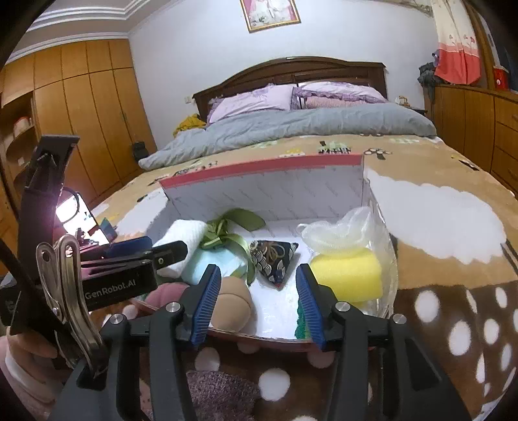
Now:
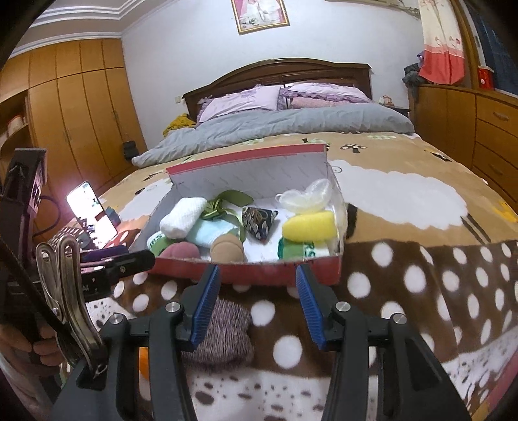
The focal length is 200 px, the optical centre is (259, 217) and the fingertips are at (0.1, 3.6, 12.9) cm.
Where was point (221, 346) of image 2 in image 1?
out of view
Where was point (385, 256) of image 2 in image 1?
[430, 309]
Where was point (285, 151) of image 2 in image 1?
[308, 163]
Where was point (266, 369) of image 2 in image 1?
out of view
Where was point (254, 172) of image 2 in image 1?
[267, 188]
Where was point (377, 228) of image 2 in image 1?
[420, 267]
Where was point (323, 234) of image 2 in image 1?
[364, 292]
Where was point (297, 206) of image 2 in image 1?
[327, 245]
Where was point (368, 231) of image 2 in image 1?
[411, 272]
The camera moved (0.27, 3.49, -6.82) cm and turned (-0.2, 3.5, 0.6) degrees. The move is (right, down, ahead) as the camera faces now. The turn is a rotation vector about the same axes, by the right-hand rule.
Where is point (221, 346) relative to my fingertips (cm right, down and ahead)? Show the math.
Same point in image 1: out of view, so can't triangulate
Estimated depth ≈ 13.1 cm
Right of the camera ≈ -3.0 cm
Down from the camera ≈ 10.0 cm
From the fingertips = (right, down, depth) − fingertips = (-3.0, 10.0, 13.1) − (0.1, 3.6, 12.9) = (-3.1, 6.4, 0.2) cm
Would the fingertips close on that exact spot? no
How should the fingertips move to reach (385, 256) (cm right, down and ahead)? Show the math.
Same point in image 1: (430, 309)
Lens distortion: too large to triangulate
Estimated depth ≈ 19.0 cm
Right of the camera ≈ 14.2 cm
Down from the camera ≈ 4.4 cm
From the fingertips = (right, down, depth) − fingertips = (14.2, 4.4, 19.0) − (0.1, 3.6, 12.9) = (14.1, 0.8, 6.1) cm
Would the fingertips close on that exact spot? no
